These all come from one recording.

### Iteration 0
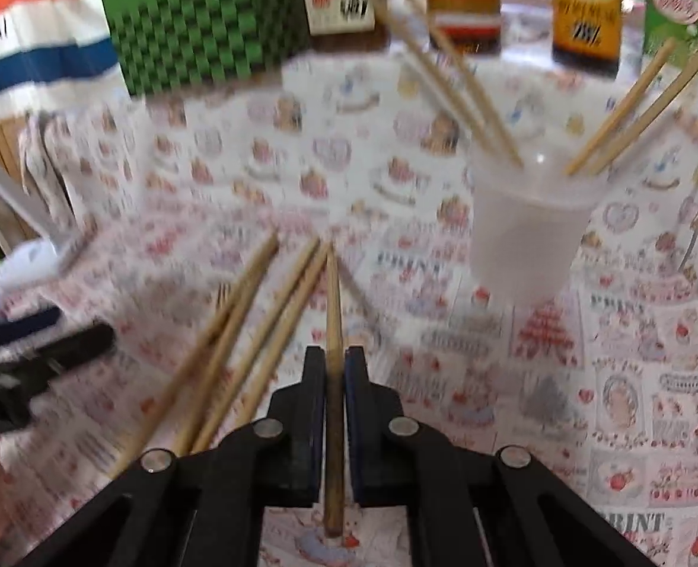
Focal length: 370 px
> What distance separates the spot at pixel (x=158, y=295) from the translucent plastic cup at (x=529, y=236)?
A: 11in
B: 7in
A: 11in
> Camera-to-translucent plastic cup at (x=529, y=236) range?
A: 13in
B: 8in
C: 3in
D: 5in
B: 8in

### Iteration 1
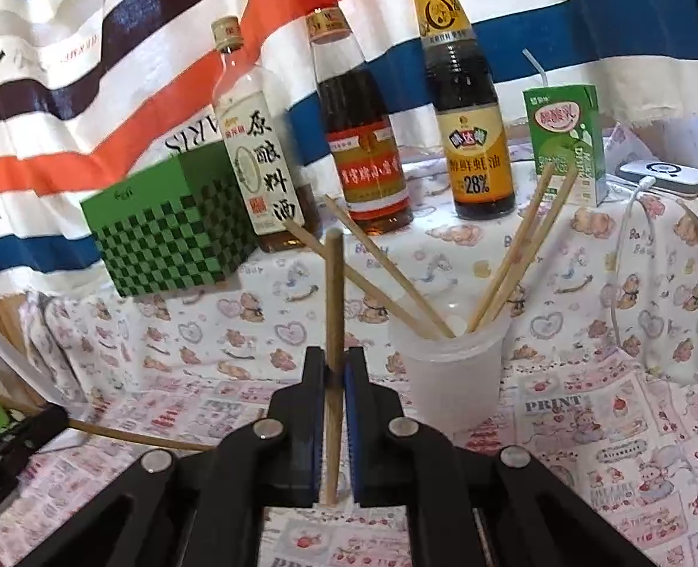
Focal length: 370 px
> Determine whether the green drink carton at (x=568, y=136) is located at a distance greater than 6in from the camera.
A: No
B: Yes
B: Yes
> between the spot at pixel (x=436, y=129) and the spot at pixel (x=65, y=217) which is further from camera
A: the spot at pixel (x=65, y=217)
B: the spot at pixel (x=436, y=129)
A: the spot at pixel (x=65, y=217)

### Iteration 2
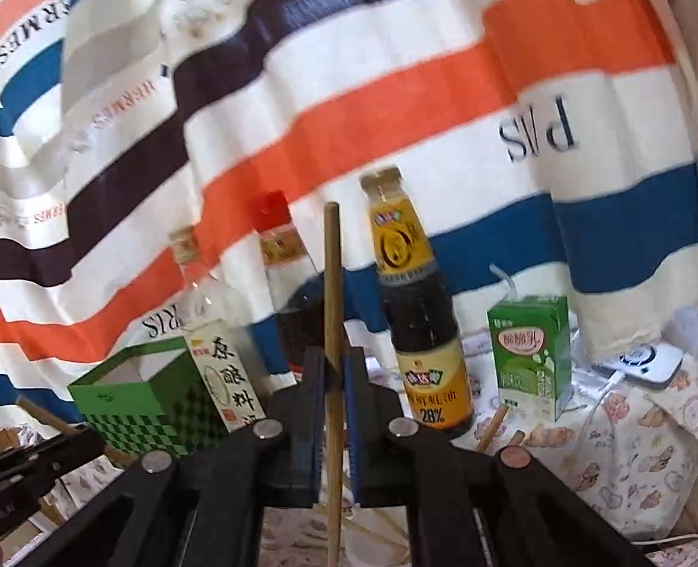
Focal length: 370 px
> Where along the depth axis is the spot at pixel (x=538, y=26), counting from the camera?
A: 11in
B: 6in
B: 6in
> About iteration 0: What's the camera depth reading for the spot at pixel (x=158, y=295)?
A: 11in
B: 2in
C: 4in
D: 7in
A: 11in
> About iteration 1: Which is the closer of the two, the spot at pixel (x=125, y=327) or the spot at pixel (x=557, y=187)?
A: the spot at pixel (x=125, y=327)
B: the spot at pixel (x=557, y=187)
B: the spot at pixel (x=557, y=187)
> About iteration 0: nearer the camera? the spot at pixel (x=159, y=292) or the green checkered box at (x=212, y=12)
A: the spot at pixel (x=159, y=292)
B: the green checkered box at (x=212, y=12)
B: the green checkered box at (x=212, y=12)
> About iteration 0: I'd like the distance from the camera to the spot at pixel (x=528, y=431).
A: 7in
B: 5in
A: 7in
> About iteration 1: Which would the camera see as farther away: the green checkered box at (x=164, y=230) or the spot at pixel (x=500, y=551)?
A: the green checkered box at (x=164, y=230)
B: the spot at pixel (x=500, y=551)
A: the green checkered box at (x=164, y=230)
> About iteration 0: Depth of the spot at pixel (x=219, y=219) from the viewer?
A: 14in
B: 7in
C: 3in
A: 14in
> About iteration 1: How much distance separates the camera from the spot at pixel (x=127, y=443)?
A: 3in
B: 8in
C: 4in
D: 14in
D: 14in
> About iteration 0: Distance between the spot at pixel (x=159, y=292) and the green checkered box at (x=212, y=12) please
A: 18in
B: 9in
B: 9in
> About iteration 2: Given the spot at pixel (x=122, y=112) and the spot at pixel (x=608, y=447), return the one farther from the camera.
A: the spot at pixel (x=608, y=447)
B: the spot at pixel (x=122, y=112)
B: the spot at pixel (x=122, y=112)
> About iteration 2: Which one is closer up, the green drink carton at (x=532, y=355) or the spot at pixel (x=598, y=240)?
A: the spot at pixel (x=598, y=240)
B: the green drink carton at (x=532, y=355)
A: the spot at pixel (x=598, y=240)
